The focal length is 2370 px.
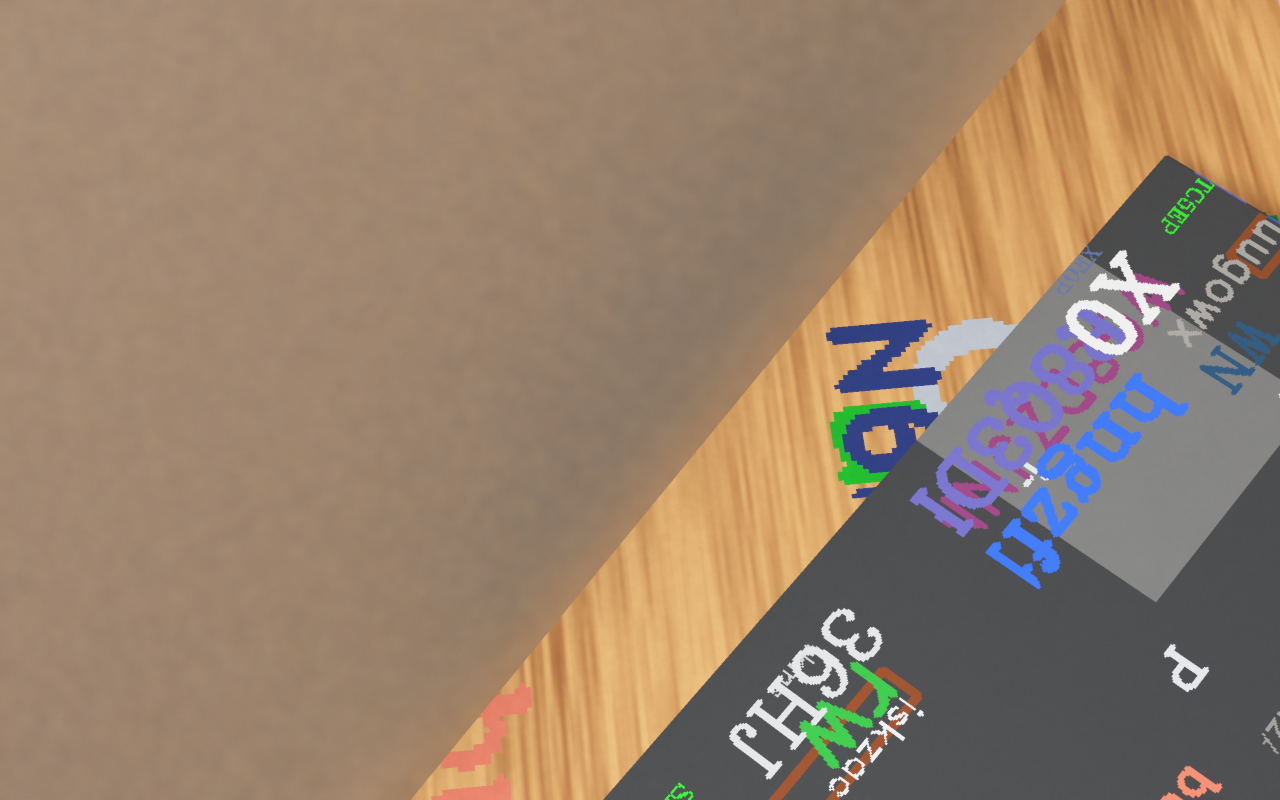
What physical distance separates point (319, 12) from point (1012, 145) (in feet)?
0.66

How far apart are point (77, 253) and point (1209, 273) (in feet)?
0.67

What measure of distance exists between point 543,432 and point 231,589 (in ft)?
0.20

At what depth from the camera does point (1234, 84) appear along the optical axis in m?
0.38

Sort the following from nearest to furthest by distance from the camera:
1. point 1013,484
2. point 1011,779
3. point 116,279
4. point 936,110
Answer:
point 116,279
point 1011,779
point 1013,484
point 936,110

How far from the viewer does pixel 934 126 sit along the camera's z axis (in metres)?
0.37

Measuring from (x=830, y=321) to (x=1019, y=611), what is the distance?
0.208 ft

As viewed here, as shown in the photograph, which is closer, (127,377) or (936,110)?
(127,377)

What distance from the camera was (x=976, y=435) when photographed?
33.2 cm

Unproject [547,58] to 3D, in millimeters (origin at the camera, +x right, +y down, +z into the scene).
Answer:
(-9, -34, 237)

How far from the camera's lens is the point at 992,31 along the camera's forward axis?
365mm

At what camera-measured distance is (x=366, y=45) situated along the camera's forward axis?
20.5 centimetres

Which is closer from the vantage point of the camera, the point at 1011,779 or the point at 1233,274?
the point at 1011,779

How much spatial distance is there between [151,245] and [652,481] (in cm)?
15.5

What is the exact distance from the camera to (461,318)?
253 millimetres

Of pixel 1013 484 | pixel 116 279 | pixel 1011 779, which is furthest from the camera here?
pixel 1013 484

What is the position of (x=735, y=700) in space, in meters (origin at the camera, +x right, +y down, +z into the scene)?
(0.013, 0.040, 0.312)

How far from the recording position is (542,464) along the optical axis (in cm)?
29.8

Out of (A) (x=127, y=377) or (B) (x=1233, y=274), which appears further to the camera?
(B) (x=1233, y=274)

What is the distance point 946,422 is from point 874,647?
0.120ft

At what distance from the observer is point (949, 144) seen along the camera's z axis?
0.38 metres

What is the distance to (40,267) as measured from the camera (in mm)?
181

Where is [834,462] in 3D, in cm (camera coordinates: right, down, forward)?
(2.9, 0.9, 34.9)
